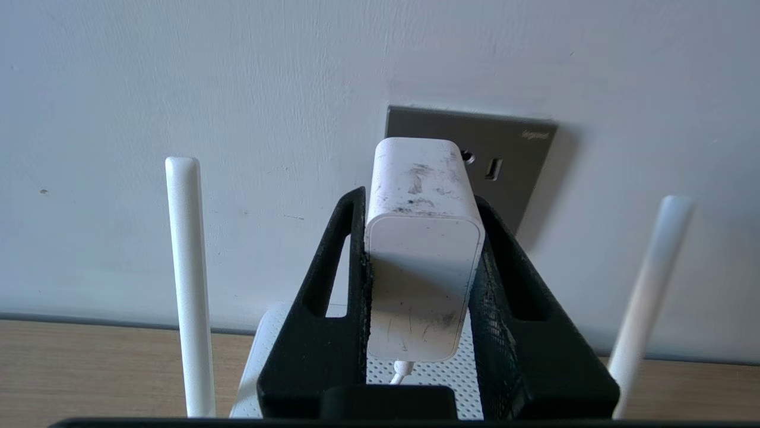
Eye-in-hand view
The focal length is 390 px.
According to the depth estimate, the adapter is 10 cm from the camera.
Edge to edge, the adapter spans 3 cm.
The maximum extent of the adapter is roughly 7 cm.
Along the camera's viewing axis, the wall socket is 21 cm out.
